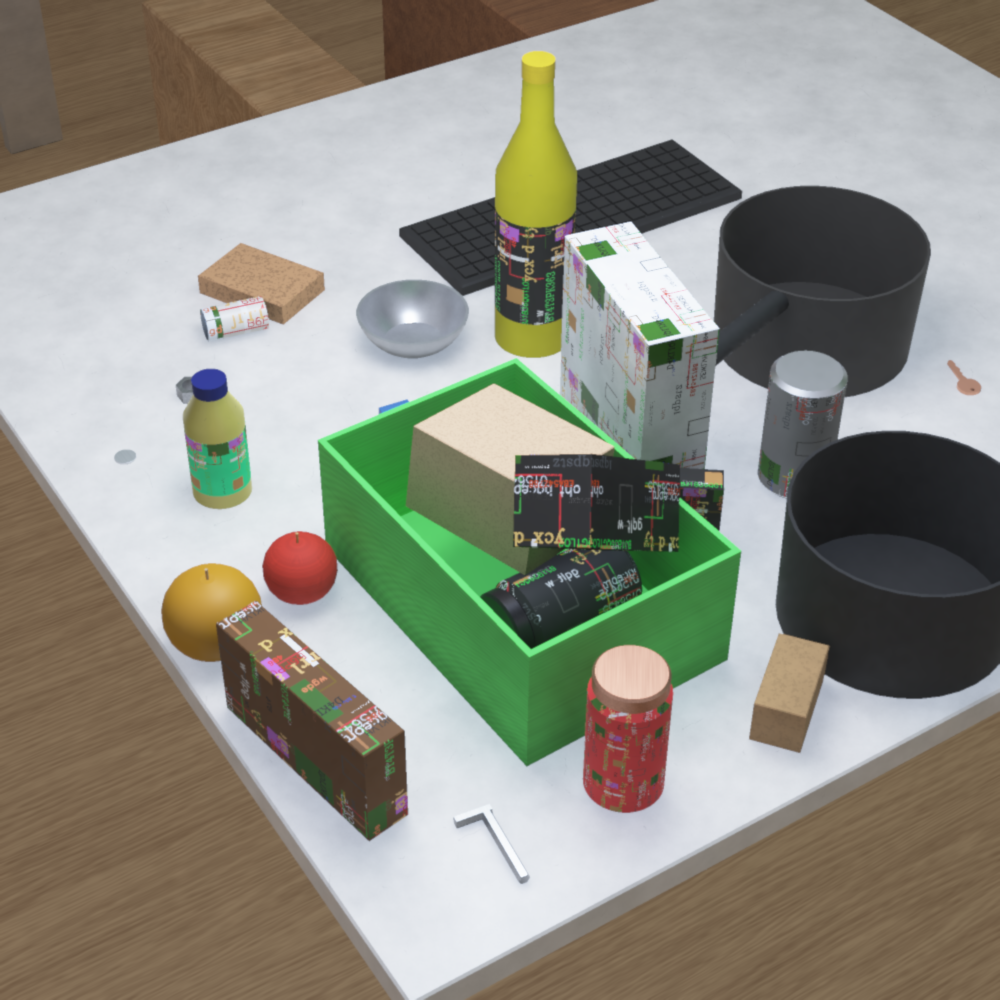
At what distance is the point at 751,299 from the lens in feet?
5.607

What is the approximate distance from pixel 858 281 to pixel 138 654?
1.184 m

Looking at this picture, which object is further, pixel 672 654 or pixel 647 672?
pixel 672 654

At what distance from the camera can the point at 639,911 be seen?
2223 mm

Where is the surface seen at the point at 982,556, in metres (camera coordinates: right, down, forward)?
(0.408, 0.048, 1.551)

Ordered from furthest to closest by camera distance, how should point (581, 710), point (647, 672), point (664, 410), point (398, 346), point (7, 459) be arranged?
point (7, 459), point (398, 346), point (664, 410), point (581, 710), point (647, 672)

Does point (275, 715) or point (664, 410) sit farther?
point (664, 410)

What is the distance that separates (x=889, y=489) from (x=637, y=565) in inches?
8.93

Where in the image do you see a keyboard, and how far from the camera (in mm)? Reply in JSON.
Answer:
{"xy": [602, 201], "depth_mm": 1978}

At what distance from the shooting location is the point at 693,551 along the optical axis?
1457 millimetres

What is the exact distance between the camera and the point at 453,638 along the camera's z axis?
1424 millimetres

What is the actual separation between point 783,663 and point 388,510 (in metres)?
0.330

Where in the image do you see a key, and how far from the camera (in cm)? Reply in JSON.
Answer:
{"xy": [964, 382], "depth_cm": 176.2}

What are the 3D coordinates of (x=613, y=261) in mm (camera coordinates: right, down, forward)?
(96, -202, 1554)

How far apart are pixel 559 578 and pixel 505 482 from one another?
0.295 ft

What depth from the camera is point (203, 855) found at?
2.283 meters

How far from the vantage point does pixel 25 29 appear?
3.420 m

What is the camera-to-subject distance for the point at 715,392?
1.753 meters

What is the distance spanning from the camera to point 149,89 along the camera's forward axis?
3.754 meters
